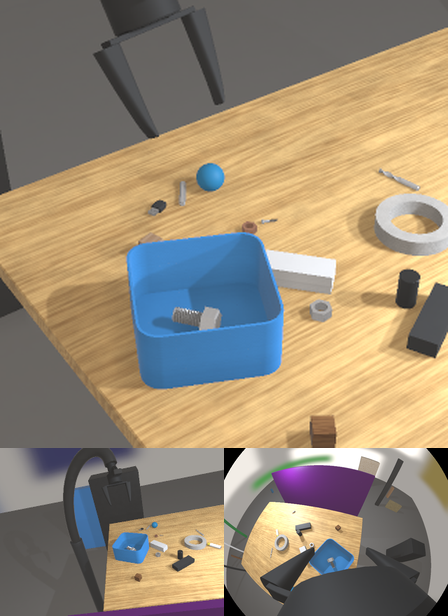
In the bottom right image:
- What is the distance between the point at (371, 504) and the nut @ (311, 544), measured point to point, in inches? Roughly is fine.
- 85 in
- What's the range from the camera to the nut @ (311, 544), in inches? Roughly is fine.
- 18 in
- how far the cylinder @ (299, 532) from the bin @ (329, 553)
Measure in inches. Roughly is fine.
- 9 in
